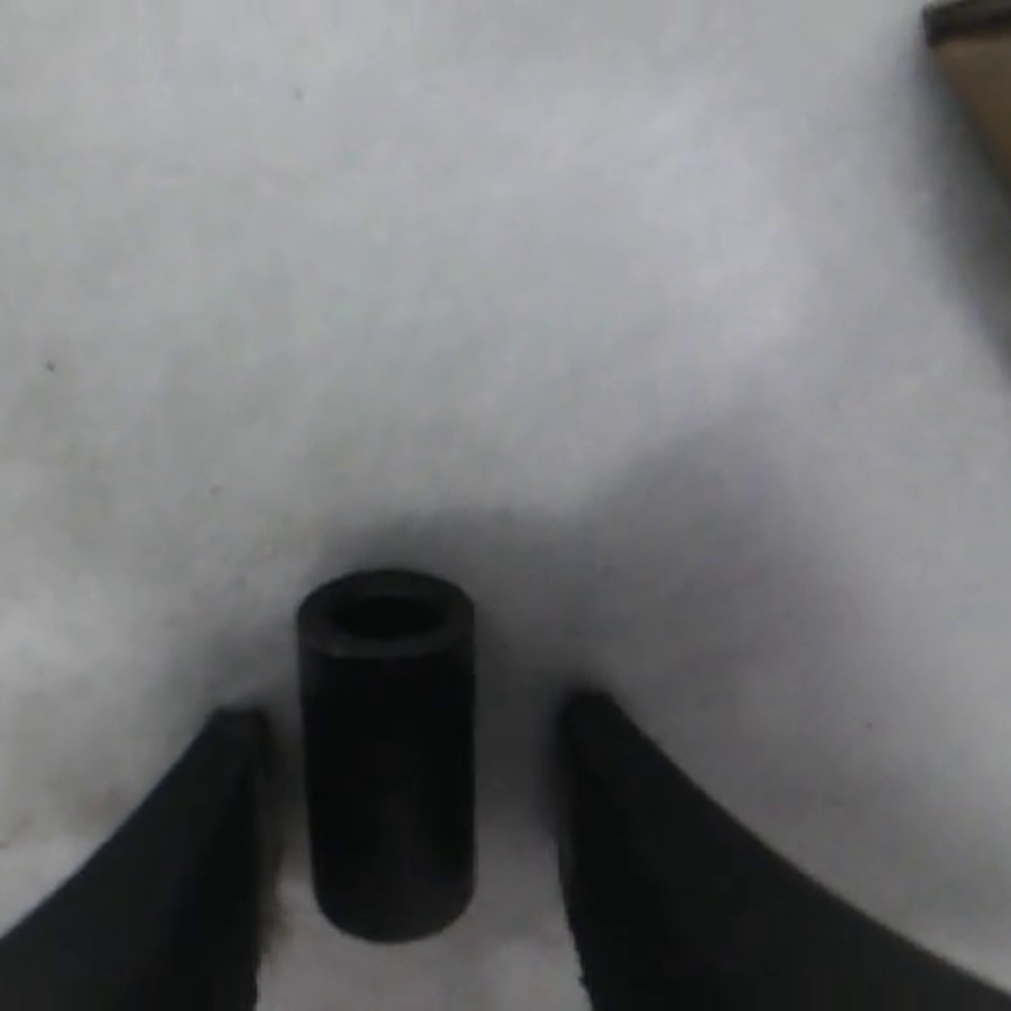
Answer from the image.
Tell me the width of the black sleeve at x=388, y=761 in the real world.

1.7 cm, roughly.

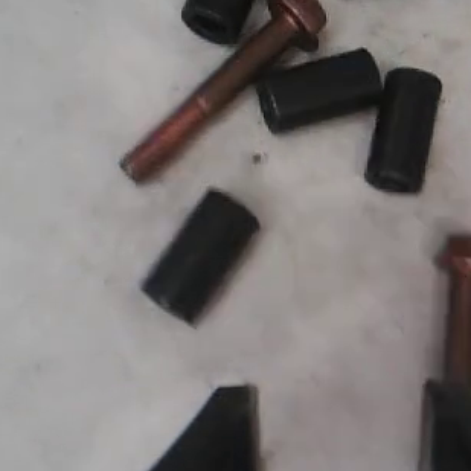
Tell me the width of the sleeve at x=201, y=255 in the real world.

1.8 cm, roughly.

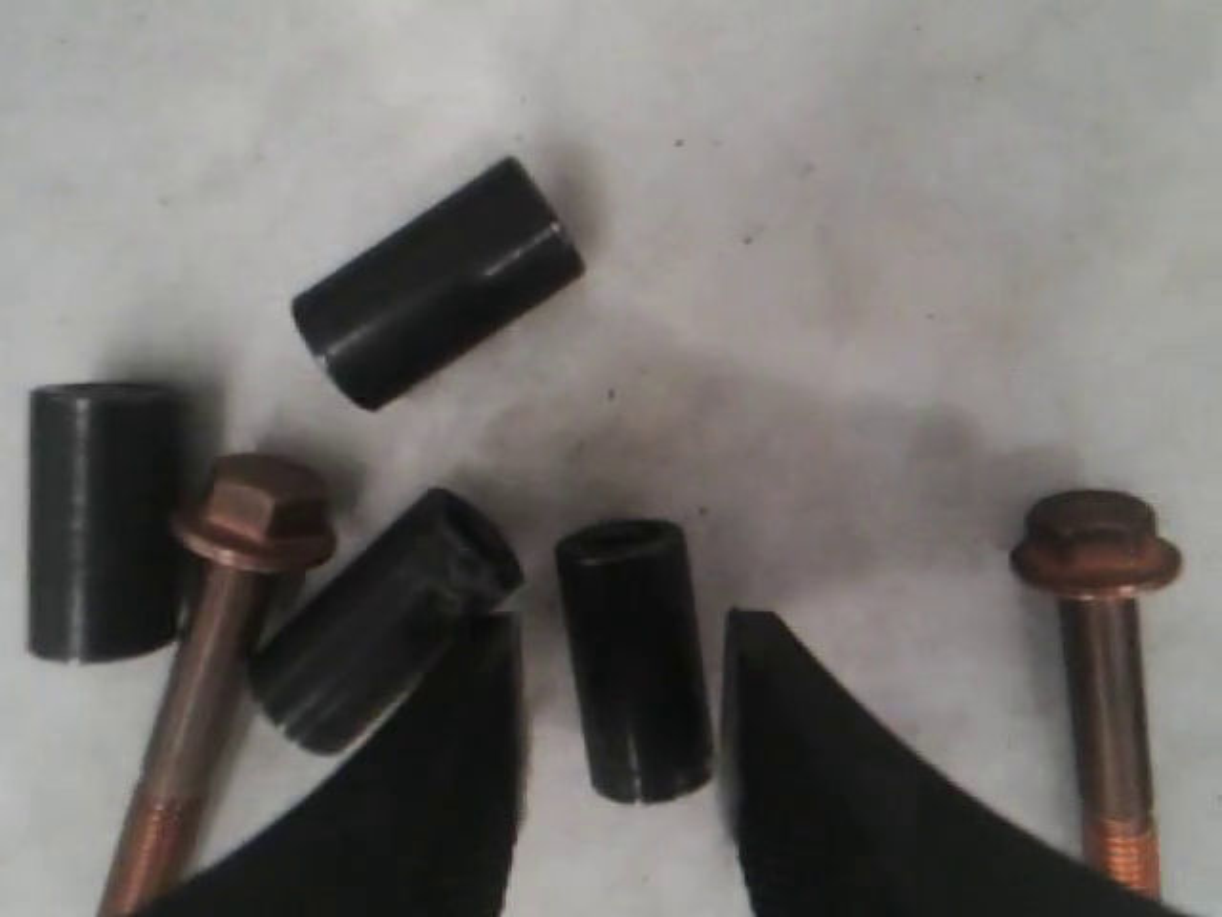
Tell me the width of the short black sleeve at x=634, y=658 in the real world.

1.7 cm, roughly.

